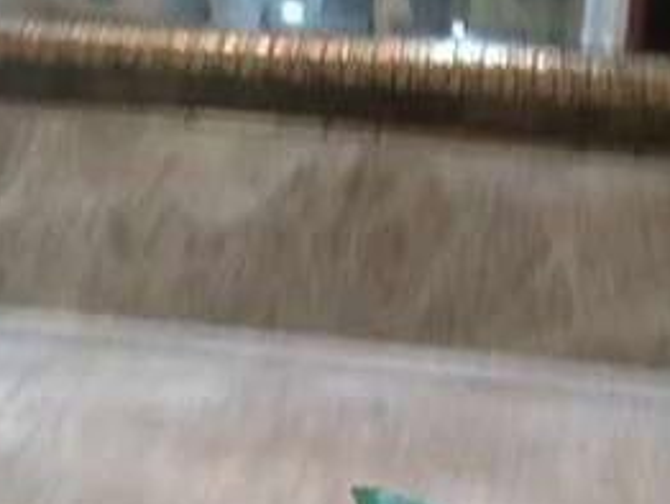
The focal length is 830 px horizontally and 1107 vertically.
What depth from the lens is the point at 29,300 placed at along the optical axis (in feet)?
2.354

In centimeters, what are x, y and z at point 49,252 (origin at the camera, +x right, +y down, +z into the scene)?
(-23.8, 0.2, 71.1)

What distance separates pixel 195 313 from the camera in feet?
2.301

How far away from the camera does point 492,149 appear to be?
64.5 centimetres

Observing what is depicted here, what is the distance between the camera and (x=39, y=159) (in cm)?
70.5

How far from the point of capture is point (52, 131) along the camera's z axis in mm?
701

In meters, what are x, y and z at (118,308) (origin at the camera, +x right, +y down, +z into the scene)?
(-0.181, 0.037, 0.710)

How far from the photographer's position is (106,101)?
69.2 cm

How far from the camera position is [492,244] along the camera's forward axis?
0.651 metres

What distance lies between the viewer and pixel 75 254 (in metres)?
0.708

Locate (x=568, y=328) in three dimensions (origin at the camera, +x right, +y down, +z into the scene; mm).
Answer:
(181, 45, 633)

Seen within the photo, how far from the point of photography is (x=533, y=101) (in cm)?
63.8
